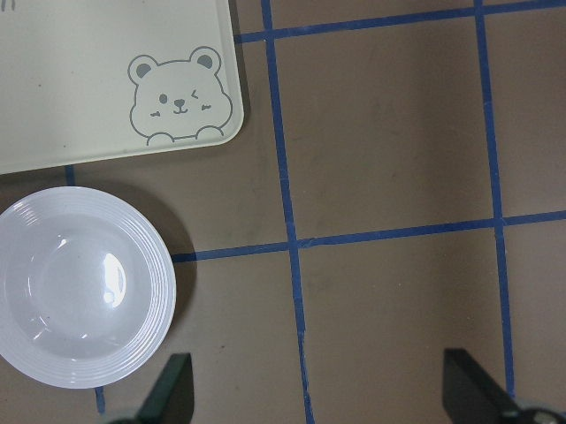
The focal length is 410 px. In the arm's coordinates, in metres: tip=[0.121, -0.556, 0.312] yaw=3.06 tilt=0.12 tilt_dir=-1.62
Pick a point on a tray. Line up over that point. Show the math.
Tray: at (107, 79)
Where the gripper would land: (297, 264)
Offset right in the image ≈ -0.208 m
Offset up in the image ≈ 0.217 m
Image right, in the arm's axes = (cos(yaw), sin(yaw)) = (cos(3.06), sin(3.06)) = (-0.997, 0.082)
Image up, in the arm's axes = (-sin(yaw), cos(yaw)) = (-0.082, -0.997)
Move = offset right × image right + offset up × image up = -0.208 × (-0.997, 0.082) + 0.217 × (-0.082, -0.997) = (0.190, -0.233) m
New position = tip + move = (0.121, -0.556) + (0.190, -0.233) = (0.311, -0.789) m
Length of the move = √(0.190² + (-0.233)²) = 0.301 m
Already lined up (within 0.02 m)? 0.301 ≥ 0.02, so no
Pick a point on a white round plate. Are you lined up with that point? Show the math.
White round plate: at (87, 274)
Where the gripper would land: (297, 264)
Offset right in the image ≈ -0.243 m
Offset up in the image ≈ -0.004 m
Image right, in the arm's axes = (cos(yaw), sin(yaw)) = (cos(3.06), sin(3.06)) = (-0.997, 0.082)
Image up, in the arm's axes = (-sin(yaw), cos(yaw)) = (-0.082, -0.997)
Move = offset right × image right + offset up × image up = -0.243 × (-0.997, 0.082) + (-0.004) × (-0.082, -0.997) = (0.243, -0.016) m
New position = tip + move = (0.121, -0.556) + (0.243, -0.016) = (0.364, -0.572) m
Length of the move = √(0.243² + (-0.016)²) = 0.244 m
Lined up (within 0.02 m)? 0.244 ≥ 0.02, so no
